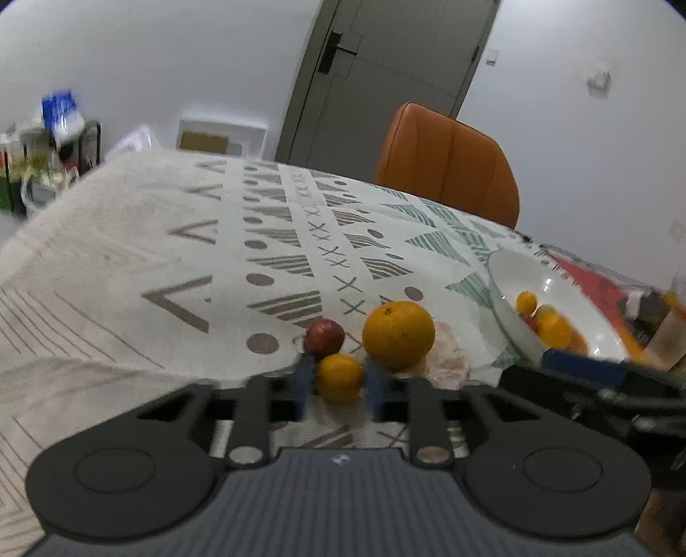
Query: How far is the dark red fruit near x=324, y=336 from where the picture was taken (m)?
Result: ~0.167 m
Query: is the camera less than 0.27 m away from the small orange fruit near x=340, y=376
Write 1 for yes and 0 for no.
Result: 1
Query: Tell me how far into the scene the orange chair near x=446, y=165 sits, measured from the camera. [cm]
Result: ~74.8 cm
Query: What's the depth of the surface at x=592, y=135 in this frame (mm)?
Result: ~753 mm
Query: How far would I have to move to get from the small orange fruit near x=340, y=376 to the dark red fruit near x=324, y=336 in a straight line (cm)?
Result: ~3.2 cm
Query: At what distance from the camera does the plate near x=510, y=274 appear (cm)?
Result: ~30.7 cm
